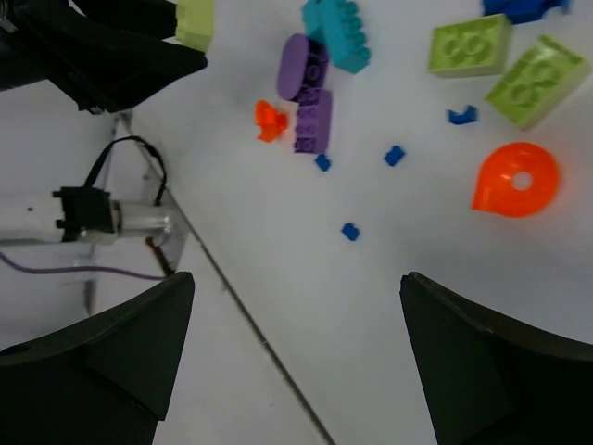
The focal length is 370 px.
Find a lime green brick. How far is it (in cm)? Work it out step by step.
Location: (548, 71)
Edges: (517, 62), (559, 102)
Size in pixels = sqrt((559 - 517)^2 + (102 - 62)^2) = 58 px
True size ≈ 3.6 cm
Depth = focal length * true size / size in pixels = 370 * 3.6 / 58 = 23.0 cm
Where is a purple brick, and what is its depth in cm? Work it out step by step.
Location: (313, 115)
Edges: (310, 152), (316, 89)
Size in pixels = sqrt((316 - 310)^2 + (152 - 89)^2) = 63 px
True size ≈ 6.0 cm
Depth = focal length * true size / size in pixels = 370 * 6.0 / 63 = 35.2 cm
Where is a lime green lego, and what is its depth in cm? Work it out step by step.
Location: (470, 48)
Edges: (467, 22), (472, 75)
Size in pixels = sqrt((472 - 467)^2 + (75 - 22)^2) = 53 px
True size ≈ 3.5 cm
Depth = focal length * true size / size in pixels = 370 * 3.5 / 53 = 24.4 cm
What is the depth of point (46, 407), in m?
0.063
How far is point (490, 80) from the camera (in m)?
0.254
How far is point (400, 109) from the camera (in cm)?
30.6
